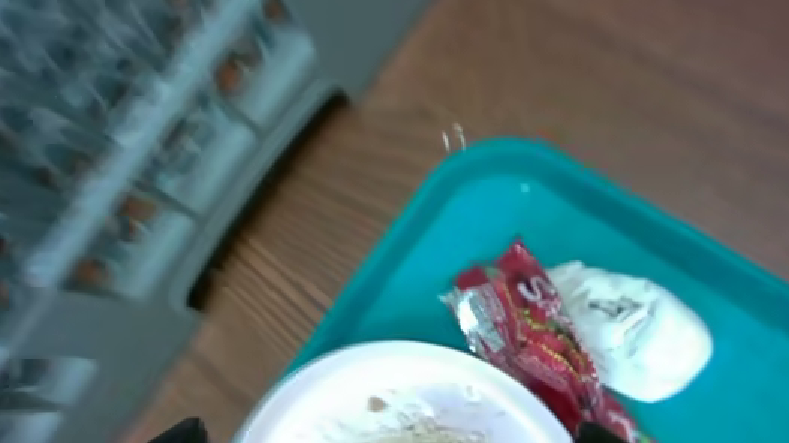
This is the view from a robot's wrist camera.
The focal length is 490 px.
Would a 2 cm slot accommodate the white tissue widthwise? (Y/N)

N

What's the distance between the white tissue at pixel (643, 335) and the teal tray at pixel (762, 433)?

around 8.0 cm

